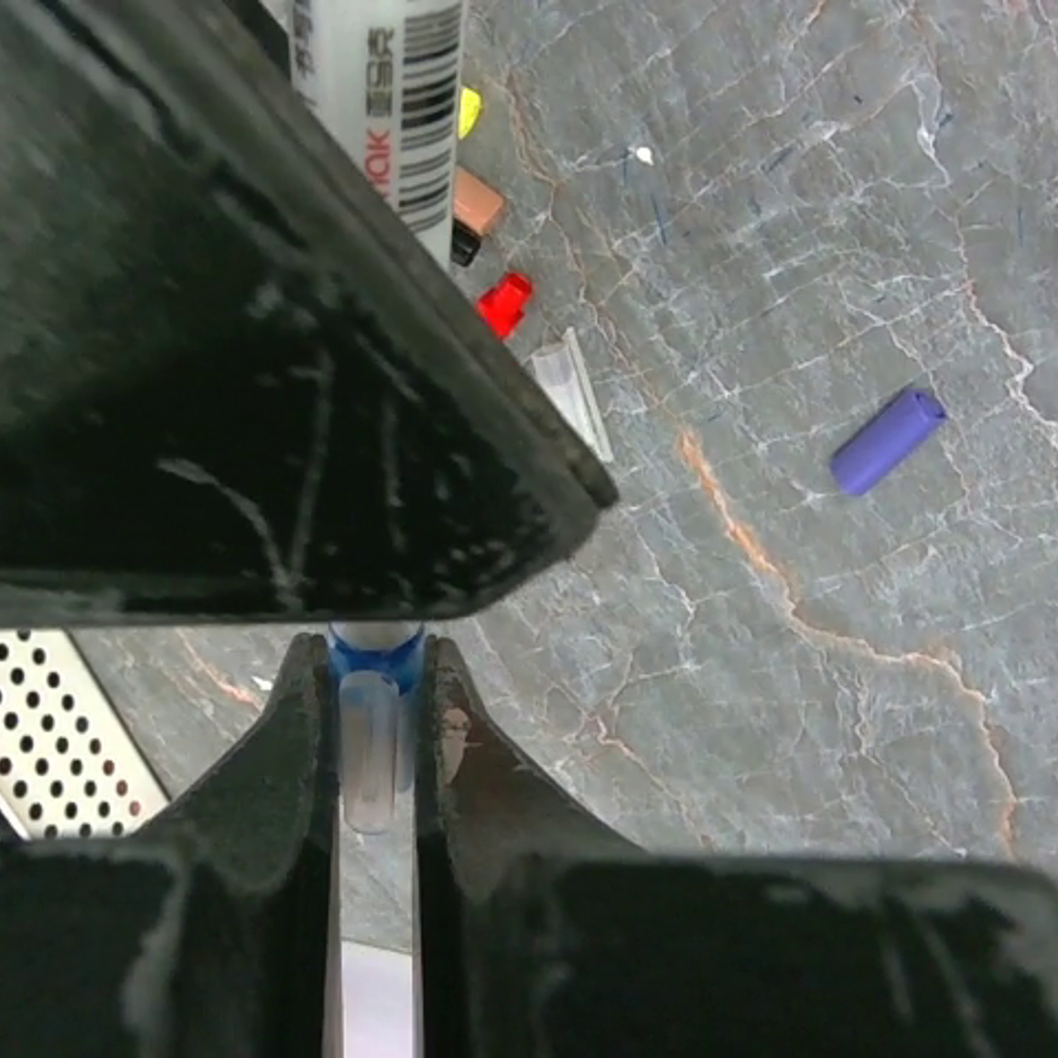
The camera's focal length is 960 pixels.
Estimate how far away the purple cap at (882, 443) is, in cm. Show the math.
Real size ≈ 3.1 cm
Opposite edges: (840, 484), (931, 397)
Size in the image = √((931 - 840)² + (484 - 397)²) = 126 px
Depth = focal length · real size / size in the image = 960 · 3.1 / 126 = 23.6 cm
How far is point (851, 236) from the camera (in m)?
0.23
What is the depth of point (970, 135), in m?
0.21
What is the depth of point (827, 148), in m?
0.23
